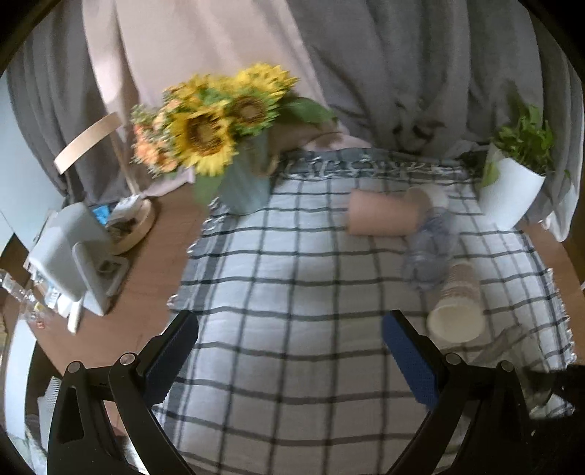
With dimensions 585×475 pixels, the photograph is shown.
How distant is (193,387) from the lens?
228 millimetres

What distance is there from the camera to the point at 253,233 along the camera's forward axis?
1.285 ft

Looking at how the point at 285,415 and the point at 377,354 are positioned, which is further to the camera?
the point at 377,354

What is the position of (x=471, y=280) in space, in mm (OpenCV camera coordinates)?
(221, 39, 206)

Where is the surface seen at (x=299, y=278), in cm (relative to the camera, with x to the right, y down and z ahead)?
(1.3, 4.3, 31.8)

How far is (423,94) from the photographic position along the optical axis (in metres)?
0.32

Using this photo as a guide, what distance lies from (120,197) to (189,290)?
54.9 cm

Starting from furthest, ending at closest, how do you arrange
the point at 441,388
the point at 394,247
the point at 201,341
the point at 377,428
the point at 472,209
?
the point at 472,209
the point at 394,247
the point at 201,341
the point at 377,428
the point at 441,388

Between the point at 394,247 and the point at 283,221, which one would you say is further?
the point at 283,221

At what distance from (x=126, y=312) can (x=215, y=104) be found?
372 millimetres

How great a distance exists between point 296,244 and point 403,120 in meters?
0.35

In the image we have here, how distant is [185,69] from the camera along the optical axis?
0.997 ft

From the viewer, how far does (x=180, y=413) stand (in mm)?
202

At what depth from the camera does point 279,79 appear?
277 mm

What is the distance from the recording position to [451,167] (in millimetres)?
412

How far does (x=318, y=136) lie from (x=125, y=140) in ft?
1.71

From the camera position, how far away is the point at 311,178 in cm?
47.9

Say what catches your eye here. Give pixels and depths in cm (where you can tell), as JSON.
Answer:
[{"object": "white cup", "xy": [431, 195], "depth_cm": 30.5}, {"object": "pink cup", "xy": [380, 219], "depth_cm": 31.1}, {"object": "clear printed plastic cup", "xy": [427, 251]}, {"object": "checked paper cup", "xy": [456, 307], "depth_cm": 18.6}, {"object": "sunflower vase", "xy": [245, 182], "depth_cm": 36.6}, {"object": "cloth", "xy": [292, 277], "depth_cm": 31.9}]
